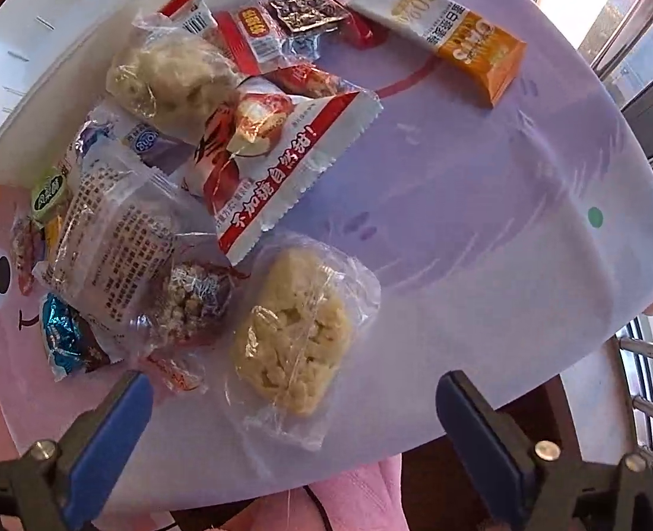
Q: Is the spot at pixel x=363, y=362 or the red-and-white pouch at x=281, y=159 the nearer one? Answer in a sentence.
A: Of the spot at pixel x=363, y=362 and the red-and-white pouch at x=281, y=159, the shallower in depth is the red-and-white pouch at x=281, y=159.
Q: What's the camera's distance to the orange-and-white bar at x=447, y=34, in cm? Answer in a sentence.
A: The orange-and-white bar at x=447, y=34 has a depth from the camera of 18.1 cm.
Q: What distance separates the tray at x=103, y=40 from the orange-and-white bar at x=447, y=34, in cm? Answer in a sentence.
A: The direct distance between the tray at x=103, y=40 and the orange-and-white bar at x=447, y=34 works out to 21.4 cm.
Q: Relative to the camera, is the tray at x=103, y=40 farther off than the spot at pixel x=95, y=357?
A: No.
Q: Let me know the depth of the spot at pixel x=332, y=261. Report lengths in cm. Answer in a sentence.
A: The camera is separated from the spot at pixel x=332, y=261 by 19.3 cm.
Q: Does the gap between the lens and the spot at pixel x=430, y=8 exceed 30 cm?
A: No.
